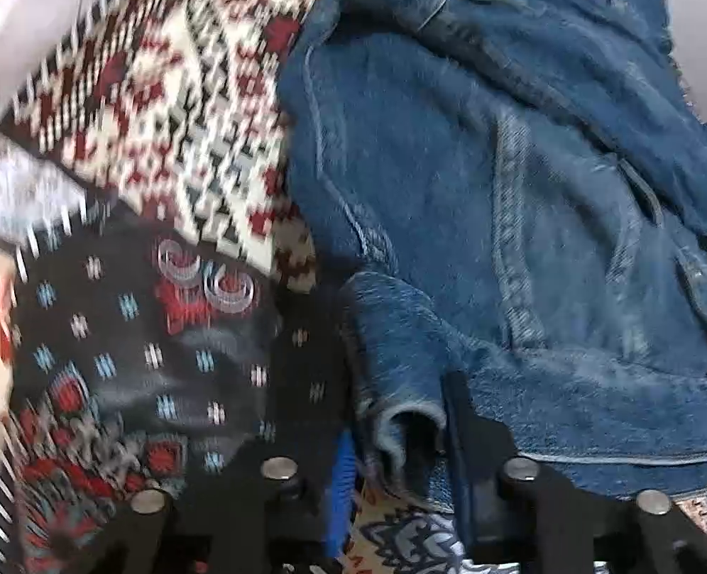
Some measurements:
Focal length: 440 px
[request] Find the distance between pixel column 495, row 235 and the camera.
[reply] approx. 16.6 cm
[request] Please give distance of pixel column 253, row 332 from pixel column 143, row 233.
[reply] approx. 5.7 cm
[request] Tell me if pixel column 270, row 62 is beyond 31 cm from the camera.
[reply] no
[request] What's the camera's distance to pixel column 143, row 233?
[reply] approx. 15.2 cm
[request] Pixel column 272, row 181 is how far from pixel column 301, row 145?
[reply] approx. 2.1 cm
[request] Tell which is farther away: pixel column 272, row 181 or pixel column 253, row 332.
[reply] pixel column 272, row 181
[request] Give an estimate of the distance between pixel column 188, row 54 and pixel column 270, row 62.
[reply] approx. 4.4 cm
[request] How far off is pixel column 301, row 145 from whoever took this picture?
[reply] approx. 17.8 cm
